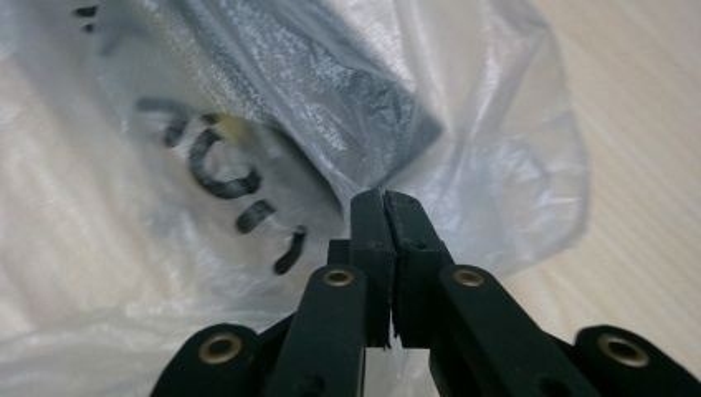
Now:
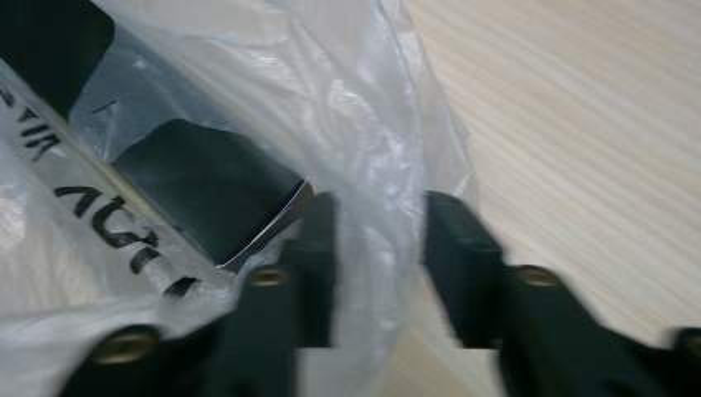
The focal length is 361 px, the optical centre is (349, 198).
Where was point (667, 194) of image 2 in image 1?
[680, 248]
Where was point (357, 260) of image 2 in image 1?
hidden
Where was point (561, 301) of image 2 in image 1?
on the gripper
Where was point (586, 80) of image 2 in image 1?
[623, 126]
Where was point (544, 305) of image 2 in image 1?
on the gripper
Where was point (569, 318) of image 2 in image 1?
on the gripper
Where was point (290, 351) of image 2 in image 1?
on the gripper
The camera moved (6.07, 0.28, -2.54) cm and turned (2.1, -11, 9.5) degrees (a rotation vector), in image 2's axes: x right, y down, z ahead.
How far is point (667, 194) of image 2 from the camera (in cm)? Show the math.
Match in image 1: (680, 248)
Lens distortion: small
With the camera's turn undone = (680, 248) rotated by (-2.1, 11, -9.5) degrees = (845, 200)
Shift in x = 845 − 667 = 178 px
Pixels from centre = 845 − 349 = 496 px
Depth = (focal length × move right − pixels from centre × move ahead) / shift = (361 × 6.07 − 496 × (-2.54)) / 178 = (2191.27 − (-1259.84)) / 178 = 3451.11 / 178 = 19.4 cm
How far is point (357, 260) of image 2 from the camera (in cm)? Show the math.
Match in image 1: hidden, so can't triangulate
Depth ≈ 18.0 cm
